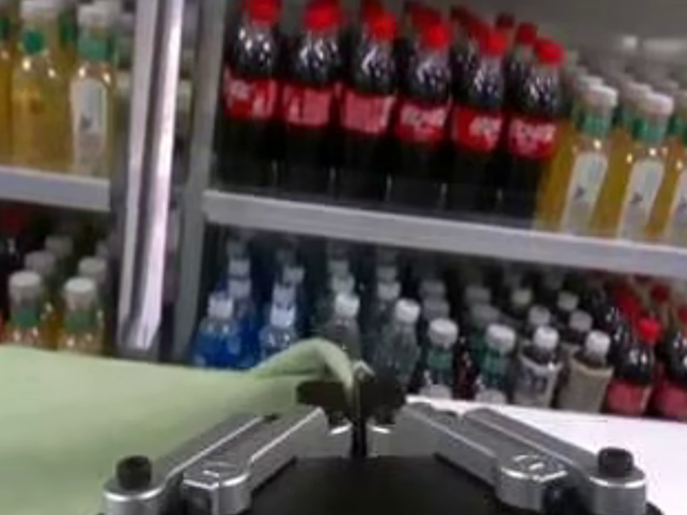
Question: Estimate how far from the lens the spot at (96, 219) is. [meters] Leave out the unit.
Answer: 1.121

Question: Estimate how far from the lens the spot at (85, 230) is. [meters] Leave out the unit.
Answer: 1.106

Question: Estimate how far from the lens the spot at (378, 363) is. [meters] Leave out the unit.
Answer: 0.987

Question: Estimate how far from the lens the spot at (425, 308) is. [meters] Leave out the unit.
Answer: 1.027

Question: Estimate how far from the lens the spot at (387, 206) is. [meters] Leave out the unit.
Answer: 0.925

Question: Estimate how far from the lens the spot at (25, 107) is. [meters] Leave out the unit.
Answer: 0.862

